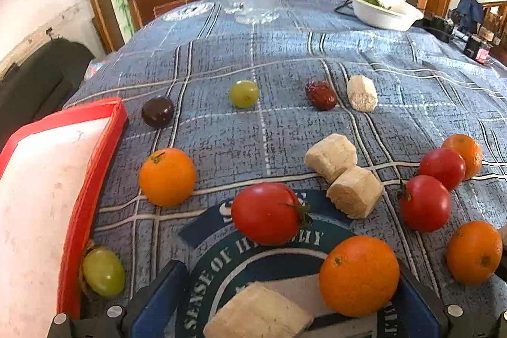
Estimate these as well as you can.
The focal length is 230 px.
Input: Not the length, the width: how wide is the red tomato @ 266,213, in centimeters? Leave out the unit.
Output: 3.3
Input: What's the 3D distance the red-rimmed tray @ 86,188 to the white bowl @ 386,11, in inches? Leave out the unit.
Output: 17.5
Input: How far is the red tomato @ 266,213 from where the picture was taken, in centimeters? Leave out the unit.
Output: 10.2
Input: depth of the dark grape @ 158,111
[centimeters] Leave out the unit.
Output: 15.7
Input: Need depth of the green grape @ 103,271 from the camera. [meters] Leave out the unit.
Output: 0.089
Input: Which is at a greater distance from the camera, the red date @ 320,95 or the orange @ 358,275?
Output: red date
